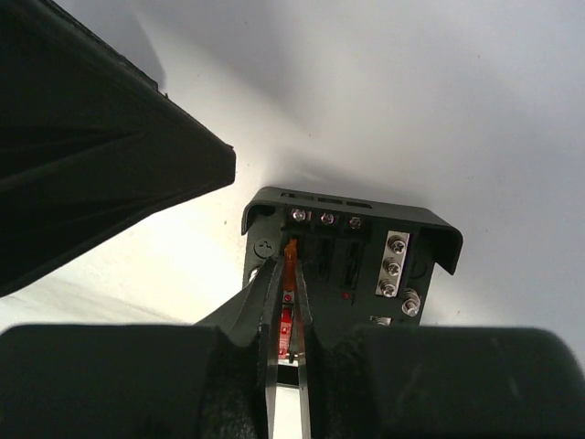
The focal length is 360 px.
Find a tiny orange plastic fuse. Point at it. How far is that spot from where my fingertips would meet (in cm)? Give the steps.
Where the fingertips would meet: at (281, 265), depth ≈ 14.9 cm
Tiny orange plastic fuse: at (291, 247), depth ≈ 14.8 cm
Forward = object depth - fingertip depth = 14.8 - 14.9 = -0.1 cm
Right of the fingertips ≈ 0.4 cm
Down from the fingertips ≈ -0.8 cm
Straight-line distance = √(forward² + right² + down²) = √((-0.1)² + 0.4² + (-0.8)²) = 0.9 cm
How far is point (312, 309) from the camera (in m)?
0.09
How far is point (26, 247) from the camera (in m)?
0.08
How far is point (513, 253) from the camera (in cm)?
17.5
